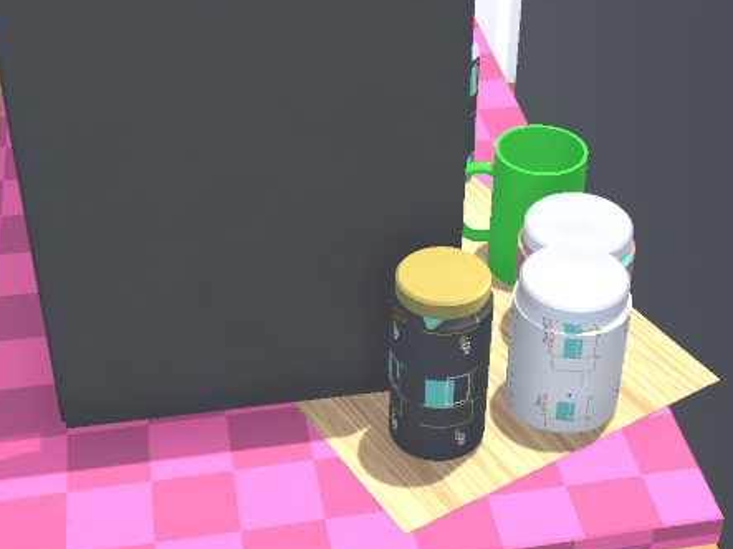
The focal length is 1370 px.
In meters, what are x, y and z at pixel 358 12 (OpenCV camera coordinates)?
(-0.005, -0.160, 0.831)

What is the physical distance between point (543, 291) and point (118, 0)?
0.341 m

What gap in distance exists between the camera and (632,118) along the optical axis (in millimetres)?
2067

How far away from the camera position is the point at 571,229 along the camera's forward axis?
101.7cm

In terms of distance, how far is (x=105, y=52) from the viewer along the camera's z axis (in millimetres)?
822

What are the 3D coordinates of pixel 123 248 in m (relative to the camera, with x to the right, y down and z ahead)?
(-0.159, -0.017, 0.910)

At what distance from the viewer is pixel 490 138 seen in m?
1.312

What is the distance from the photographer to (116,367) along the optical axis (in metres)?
0.971

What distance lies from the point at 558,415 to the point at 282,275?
0.221 metres

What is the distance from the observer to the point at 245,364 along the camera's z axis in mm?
989

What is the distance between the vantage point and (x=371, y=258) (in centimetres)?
94.9

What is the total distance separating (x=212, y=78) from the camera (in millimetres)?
844

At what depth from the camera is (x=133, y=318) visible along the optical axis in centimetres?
94.7

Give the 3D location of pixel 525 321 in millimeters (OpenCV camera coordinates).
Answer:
(110, 33, 943)
